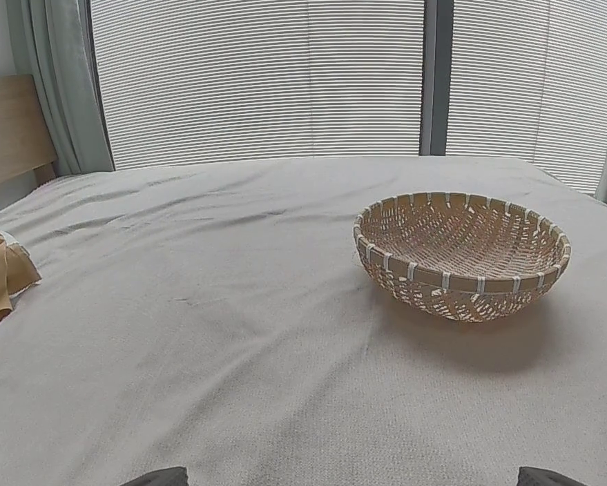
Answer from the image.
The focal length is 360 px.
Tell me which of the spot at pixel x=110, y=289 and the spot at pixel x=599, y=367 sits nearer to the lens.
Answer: The spot at pixel x=599, y=367.
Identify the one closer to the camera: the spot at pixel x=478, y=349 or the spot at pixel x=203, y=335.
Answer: The spot at pixel x=478, y=349.
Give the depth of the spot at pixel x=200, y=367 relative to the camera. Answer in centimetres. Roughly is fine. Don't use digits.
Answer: Thirty-five centimetres.
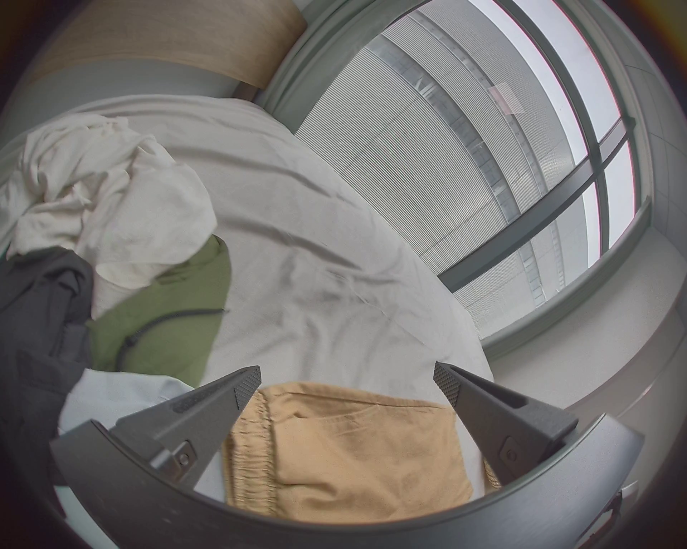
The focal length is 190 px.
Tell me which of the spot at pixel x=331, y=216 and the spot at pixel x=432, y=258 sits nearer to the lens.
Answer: The spot at pixel x=331, y=216.
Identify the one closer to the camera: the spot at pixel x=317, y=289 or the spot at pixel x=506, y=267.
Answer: The spot at pixel x=317, y=289.
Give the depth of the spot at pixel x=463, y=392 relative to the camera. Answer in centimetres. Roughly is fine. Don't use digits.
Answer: Six centimetres.
